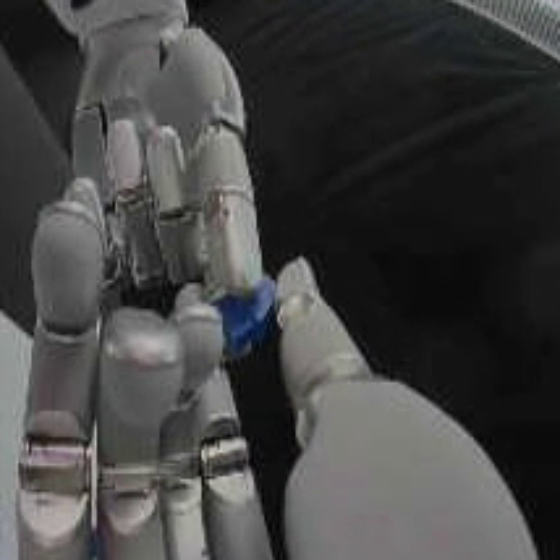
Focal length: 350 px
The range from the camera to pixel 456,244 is 33.5 inches.
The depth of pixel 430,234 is 34.9 inches.
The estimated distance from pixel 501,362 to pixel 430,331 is 6.7 inches.
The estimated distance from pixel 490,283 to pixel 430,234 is 7.4 inches.
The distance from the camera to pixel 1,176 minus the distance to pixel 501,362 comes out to -14.1 inches.
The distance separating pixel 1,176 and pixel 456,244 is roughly 36.3 inches.
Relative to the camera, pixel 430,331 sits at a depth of 29.6 inches.
